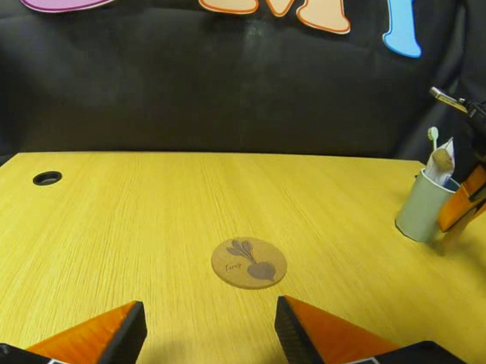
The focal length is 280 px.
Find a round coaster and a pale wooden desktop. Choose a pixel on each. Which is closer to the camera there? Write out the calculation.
Round coaster: at (249, 262), depth ≈ 28.8 cm
Pale wooden desktop: at (143, 234), depth ≈ 32.0 cm
Compare the depths: 28.8 < 32.0
Closer to the camera: round coaster
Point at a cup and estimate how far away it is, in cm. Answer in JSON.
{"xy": [423, 208], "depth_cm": 31.7}
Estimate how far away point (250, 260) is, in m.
0.292
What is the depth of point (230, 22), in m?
0.429
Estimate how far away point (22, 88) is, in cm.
40.7
